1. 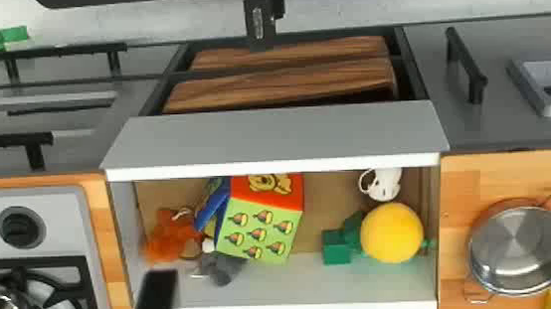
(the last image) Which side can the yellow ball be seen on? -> right
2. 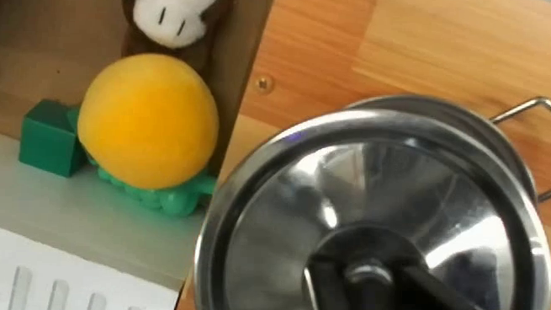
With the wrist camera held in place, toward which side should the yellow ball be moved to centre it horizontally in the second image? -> right
